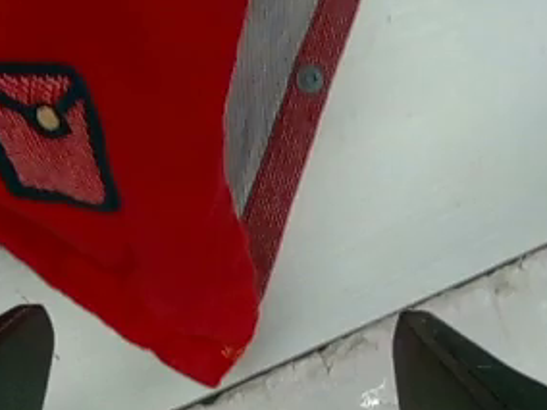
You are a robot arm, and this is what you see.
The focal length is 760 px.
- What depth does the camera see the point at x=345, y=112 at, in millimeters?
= 325
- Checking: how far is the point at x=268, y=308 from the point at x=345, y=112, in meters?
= 0.090
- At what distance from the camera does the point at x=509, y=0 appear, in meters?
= 0.339
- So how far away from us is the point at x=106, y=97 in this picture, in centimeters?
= 18.8
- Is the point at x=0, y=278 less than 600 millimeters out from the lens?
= yes
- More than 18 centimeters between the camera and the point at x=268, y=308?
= yes
